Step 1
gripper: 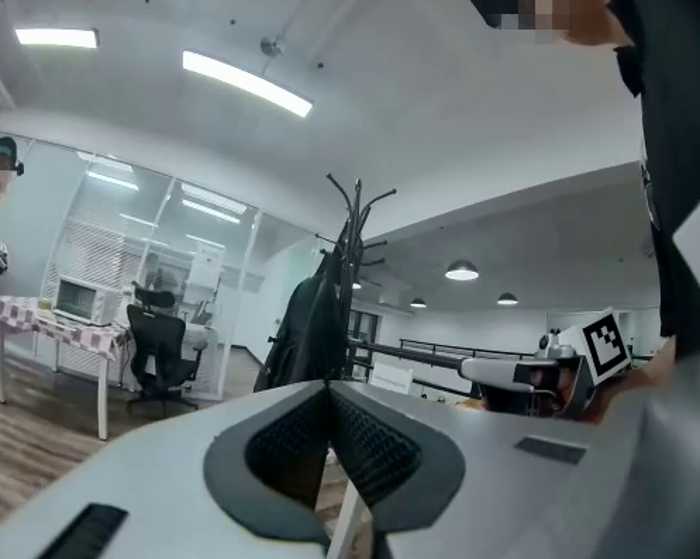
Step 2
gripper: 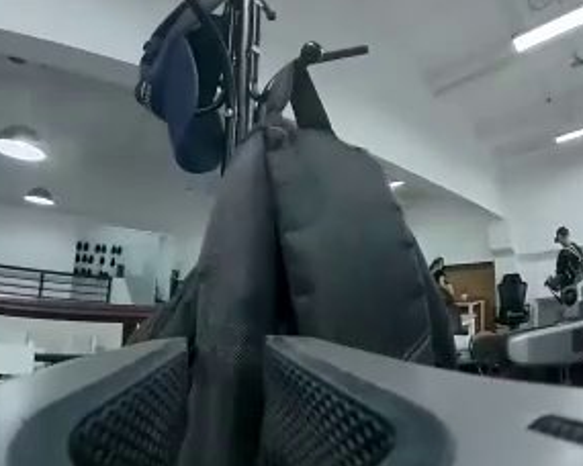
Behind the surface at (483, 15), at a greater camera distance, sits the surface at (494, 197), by 2.3 metres.
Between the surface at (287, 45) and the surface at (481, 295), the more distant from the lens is the surface at (481, 295).
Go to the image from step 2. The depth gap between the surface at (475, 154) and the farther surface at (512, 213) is 0.7 metres.
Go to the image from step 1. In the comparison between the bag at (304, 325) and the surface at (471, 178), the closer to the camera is the bag at (304, 325).
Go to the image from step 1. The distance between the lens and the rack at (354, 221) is 0.8 metres.
